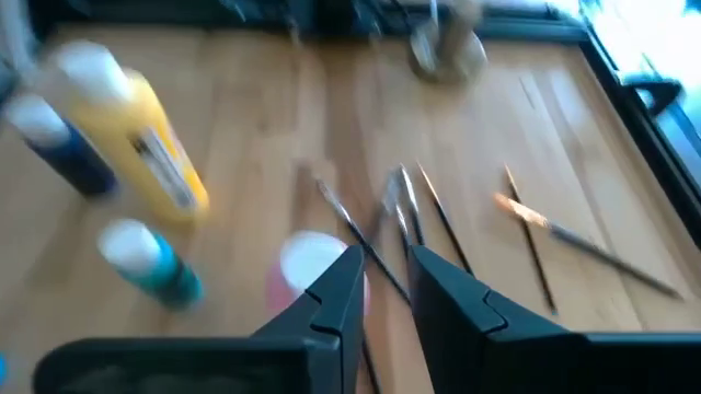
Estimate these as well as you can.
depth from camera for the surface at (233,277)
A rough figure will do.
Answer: 308 millimetres
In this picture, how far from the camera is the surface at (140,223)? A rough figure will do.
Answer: 327 millimetres
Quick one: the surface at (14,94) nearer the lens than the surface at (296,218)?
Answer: no
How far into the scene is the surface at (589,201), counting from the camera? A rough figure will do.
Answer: 375 millimetres
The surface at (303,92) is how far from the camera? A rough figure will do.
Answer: 431 millimetres
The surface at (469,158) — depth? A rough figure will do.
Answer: 395 millimetres
